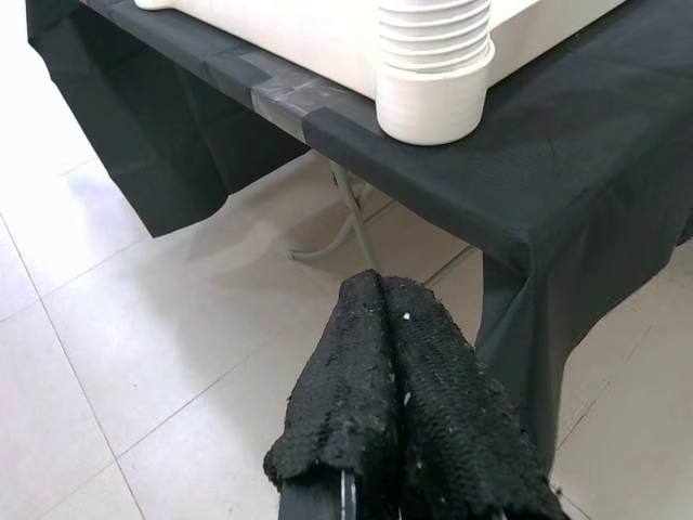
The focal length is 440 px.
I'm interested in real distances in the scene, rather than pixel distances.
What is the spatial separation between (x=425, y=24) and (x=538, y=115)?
0.355 feet

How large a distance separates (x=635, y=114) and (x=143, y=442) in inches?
39.40

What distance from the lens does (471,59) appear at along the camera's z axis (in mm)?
219

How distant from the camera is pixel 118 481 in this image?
0.866m

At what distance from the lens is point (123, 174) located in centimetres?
98.4

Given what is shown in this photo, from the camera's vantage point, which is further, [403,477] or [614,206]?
[614,206]

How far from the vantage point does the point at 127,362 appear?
1044mm

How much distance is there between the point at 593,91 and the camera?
27.8 centimetres

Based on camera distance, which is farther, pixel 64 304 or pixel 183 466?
pixel 64 304

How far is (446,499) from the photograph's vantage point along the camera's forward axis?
5.5 centimetres

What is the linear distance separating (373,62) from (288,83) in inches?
3.60

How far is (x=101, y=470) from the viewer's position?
0.883 metres

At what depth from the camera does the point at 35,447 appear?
36.47 inches

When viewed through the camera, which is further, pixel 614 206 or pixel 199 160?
pixel 199 160

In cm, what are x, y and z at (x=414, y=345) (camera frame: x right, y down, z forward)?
(1.0, 1.3, 7.0)

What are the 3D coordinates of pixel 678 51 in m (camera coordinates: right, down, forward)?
(0.223, -0.146, 0.296)

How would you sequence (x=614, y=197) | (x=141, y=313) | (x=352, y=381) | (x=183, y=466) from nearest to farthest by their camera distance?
(x=352, y=381) < (x=614, y=197) < (x=183, y=466) < (x=141, y=313)

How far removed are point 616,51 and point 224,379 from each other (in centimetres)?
92.4

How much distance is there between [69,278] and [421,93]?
1.315 meters

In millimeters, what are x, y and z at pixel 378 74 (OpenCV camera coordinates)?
(15, -106, 241)

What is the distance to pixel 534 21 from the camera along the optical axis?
0.868 ft

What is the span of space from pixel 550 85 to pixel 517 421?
28.7 cm

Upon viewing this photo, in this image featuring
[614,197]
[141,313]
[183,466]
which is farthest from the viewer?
[141,313]
